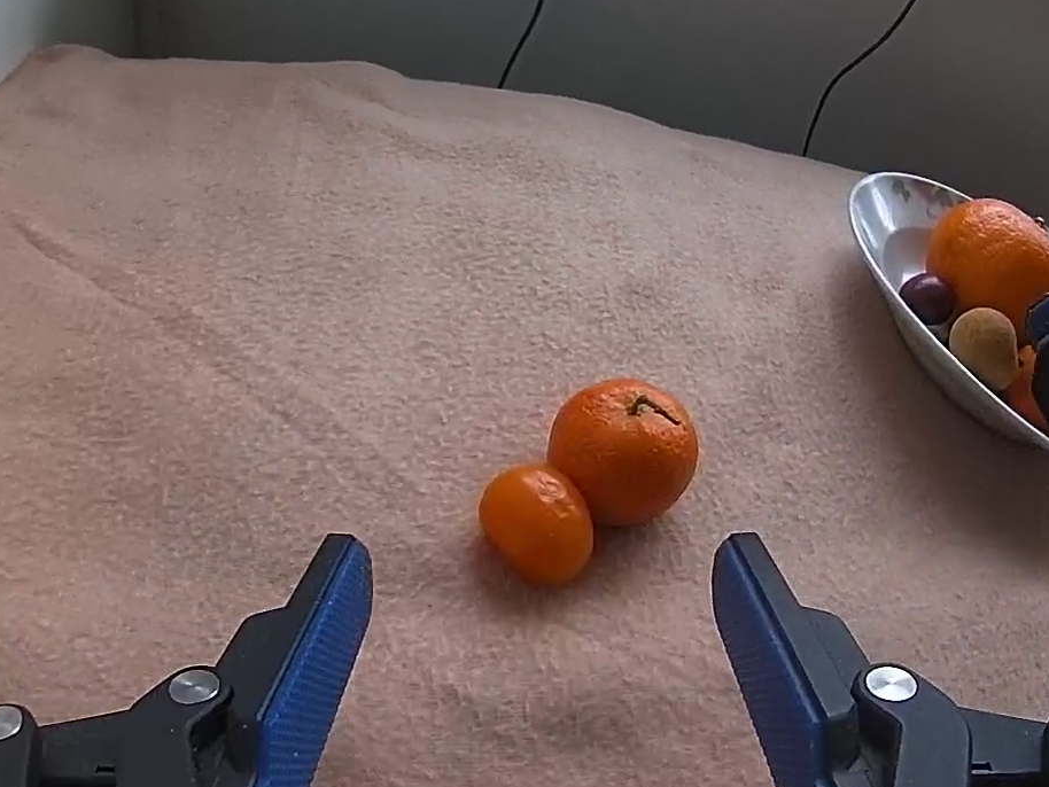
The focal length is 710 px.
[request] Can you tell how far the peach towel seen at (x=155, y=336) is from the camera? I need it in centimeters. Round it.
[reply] Roughly 18 centimeters
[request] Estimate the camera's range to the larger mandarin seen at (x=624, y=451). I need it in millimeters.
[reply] Roughly 162 millimeters
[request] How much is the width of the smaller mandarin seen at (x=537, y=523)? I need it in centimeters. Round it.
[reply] Roughly 3 centimeters
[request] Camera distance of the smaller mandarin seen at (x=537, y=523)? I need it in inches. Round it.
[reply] Roughly 6 inches
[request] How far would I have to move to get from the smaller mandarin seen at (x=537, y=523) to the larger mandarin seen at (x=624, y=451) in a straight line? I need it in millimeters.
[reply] Roughly 27 millimeters
